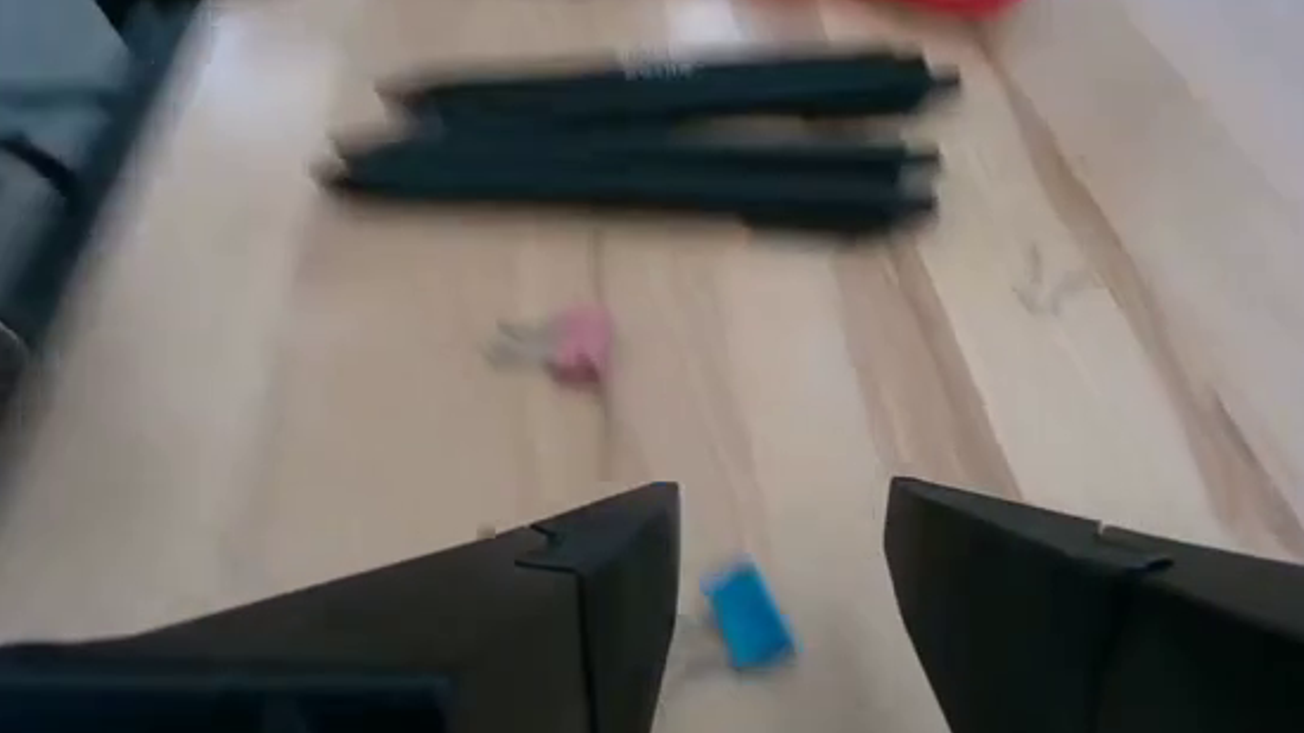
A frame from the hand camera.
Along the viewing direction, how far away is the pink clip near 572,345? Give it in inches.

Depth: 6.2 inches.

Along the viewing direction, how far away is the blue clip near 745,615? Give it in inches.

Depth: 5.0 inches.

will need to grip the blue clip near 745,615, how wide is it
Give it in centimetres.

About 1.1 centimetres.

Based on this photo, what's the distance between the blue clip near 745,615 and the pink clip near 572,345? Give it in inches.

They're about 2.5 inches apart.

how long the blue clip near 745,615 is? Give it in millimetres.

I'd say 17 millimetres.

